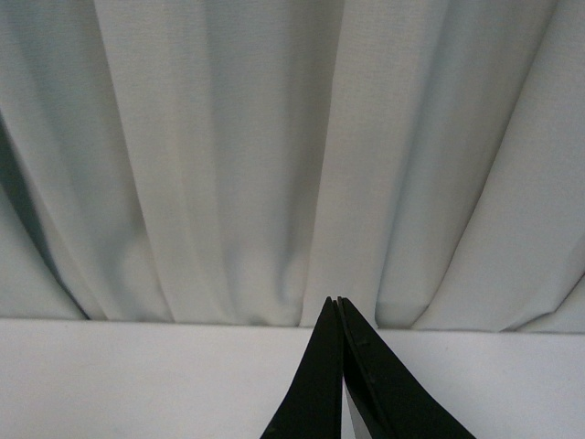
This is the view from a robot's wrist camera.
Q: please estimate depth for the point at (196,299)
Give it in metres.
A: 0.375 metres
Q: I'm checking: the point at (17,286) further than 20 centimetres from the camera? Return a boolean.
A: true
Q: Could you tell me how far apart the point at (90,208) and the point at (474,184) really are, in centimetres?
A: 31.4 centimetres
